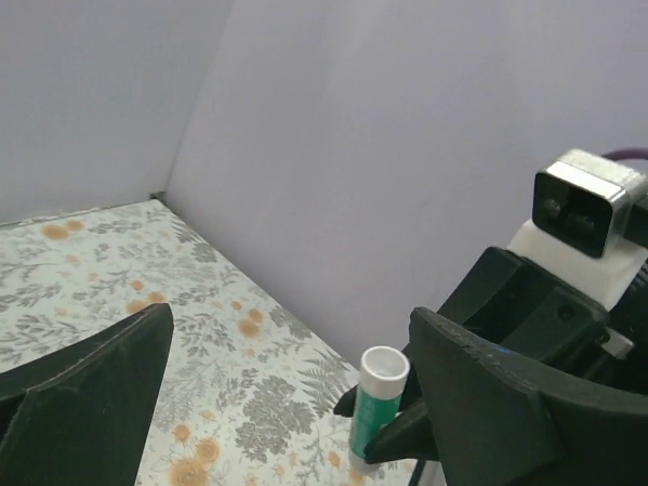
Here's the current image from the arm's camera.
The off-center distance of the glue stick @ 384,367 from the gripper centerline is 4.0 cm to the right.
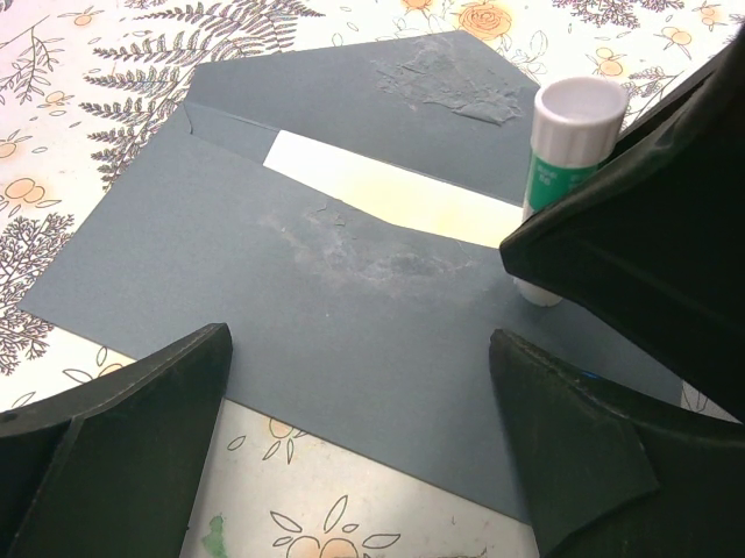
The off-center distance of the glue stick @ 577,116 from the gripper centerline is 4.9 cm to the right.
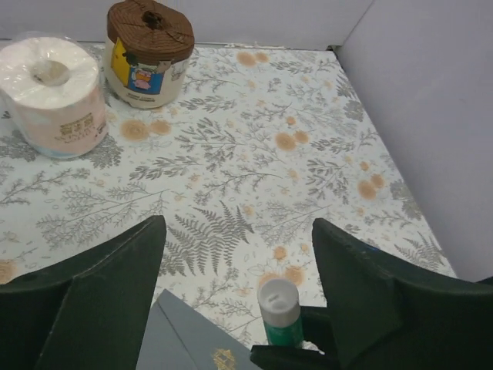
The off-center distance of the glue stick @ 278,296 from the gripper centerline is 1.9 cm to the right.
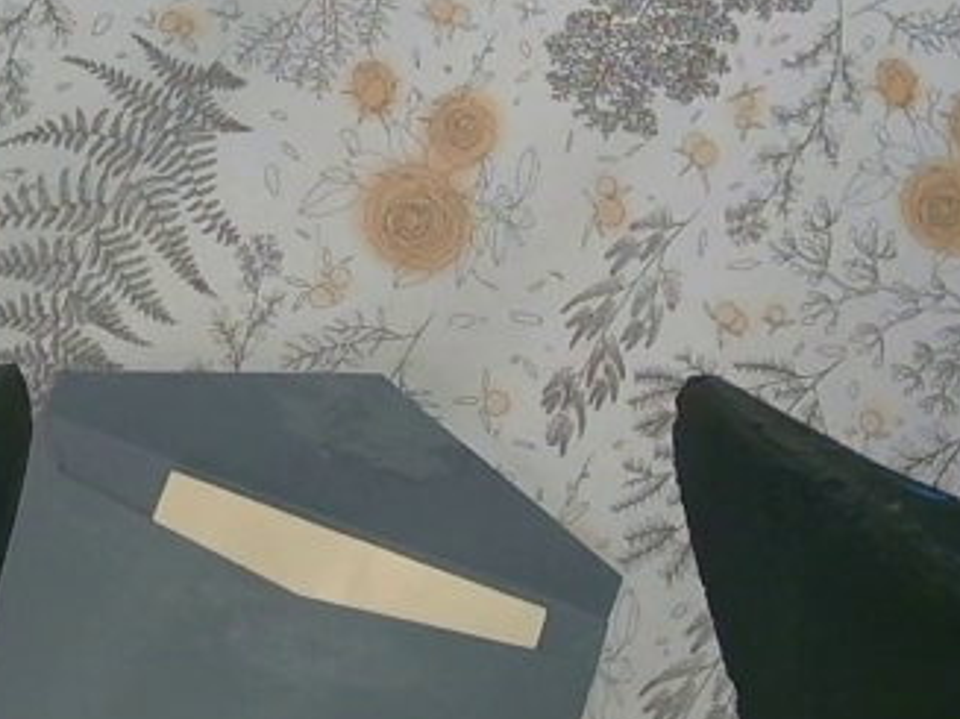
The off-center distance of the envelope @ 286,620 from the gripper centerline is 2.5 cm to the left.
